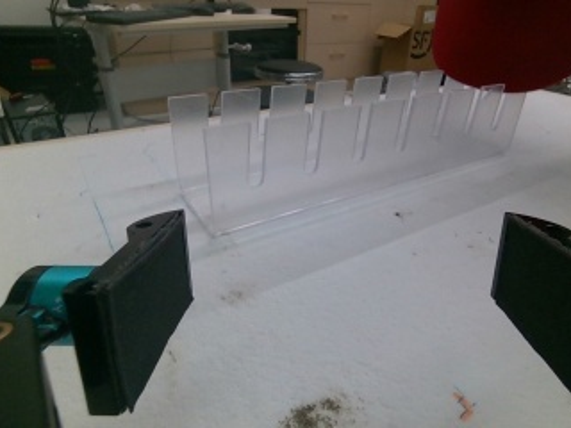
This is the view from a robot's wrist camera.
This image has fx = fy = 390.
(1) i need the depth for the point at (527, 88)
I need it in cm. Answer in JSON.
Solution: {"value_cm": 32.0}
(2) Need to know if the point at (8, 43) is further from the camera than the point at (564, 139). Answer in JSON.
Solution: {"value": true}
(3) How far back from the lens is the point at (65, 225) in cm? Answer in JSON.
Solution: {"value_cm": 24.5}
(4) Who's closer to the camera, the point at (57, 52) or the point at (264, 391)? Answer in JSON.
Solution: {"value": "point at (264, 391)"}
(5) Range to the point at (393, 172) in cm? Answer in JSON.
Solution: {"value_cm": 29.2}
